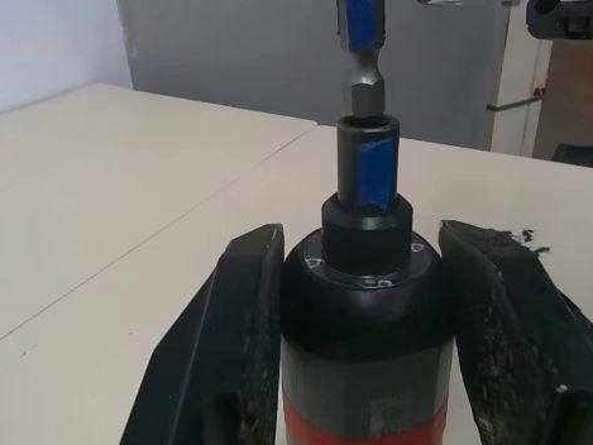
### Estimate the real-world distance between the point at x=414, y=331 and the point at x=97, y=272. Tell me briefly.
Roughly 0.306m.

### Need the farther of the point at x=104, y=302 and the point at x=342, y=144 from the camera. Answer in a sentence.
I think the point at x=104, y=302.

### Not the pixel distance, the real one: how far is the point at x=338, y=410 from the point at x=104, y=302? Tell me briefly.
About 0.264m, straight-line.

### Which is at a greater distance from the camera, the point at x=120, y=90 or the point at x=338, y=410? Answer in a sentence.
The point at x=120, y=90 is the more distant one.

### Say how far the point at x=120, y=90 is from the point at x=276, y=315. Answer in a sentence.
It's about 0.747m.

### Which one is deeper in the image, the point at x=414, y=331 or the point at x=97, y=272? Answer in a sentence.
The point at x=97, y=272 lies farther out.

